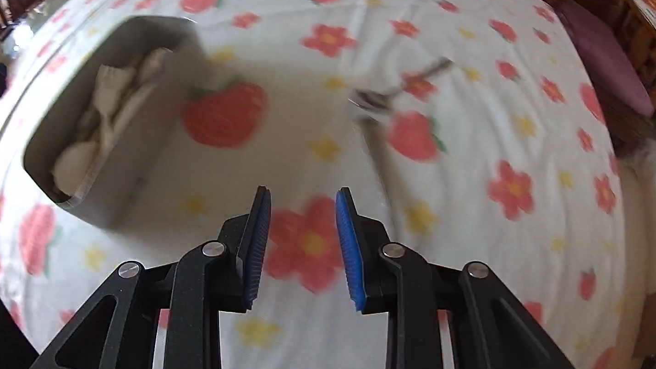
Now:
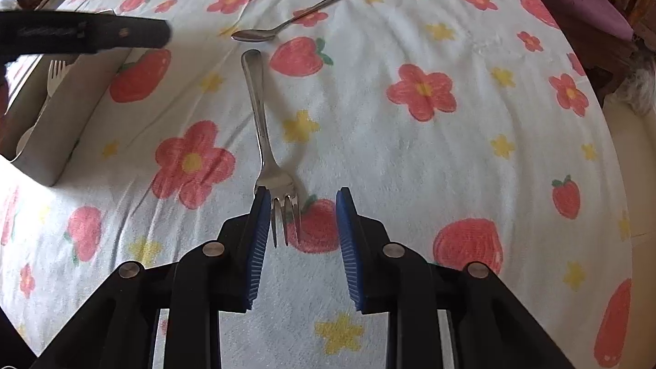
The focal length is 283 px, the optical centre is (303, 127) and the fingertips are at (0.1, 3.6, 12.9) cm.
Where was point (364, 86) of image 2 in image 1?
[472, 181]
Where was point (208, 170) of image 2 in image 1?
[331, 254]
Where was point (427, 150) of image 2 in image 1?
[511, 246]
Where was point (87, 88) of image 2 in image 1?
[158, 118]
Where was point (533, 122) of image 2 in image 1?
[579, 221]
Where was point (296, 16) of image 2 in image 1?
[405, 81]
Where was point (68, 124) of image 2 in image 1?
[132, 159]
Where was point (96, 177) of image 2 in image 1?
[176, 236]
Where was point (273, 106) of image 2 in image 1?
[396, 192]
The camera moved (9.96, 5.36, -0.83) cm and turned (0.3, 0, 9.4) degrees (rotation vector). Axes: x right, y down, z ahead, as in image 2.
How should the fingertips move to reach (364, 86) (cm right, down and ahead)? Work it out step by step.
Same point in image 1: (472, 181)
Lens distortion: too large to triangulate
Depth ≈ 21.0 cm
Right of the camera ≈ 4.7 cm
Down from the camera ≈ -3.1 cm
Offset = (right, down, depth) - fingertips = (4.7, -3.1, 21.0) - (0.1, 3.6, 12.9) = (4.6, -6.7, 8.1) cm
Between the fingers? no
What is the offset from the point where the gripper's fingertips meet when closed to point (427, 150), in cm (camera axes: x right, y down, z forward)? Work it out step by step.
Same point in image 1: (511, 246)
Lens distortion: too large to triangulate
Depth ≈ 17.4 cm
Right of the camera ≈ 8.2 cm
Down from the camera ≈ 1.6 cm
Offset = (right, down, depth) - fingertips = (8.2, 1.6, 17.4) - (0.1, 3.6, 12.9) = (8.1, -2.0, 4.5) cm
Between the fingers? no
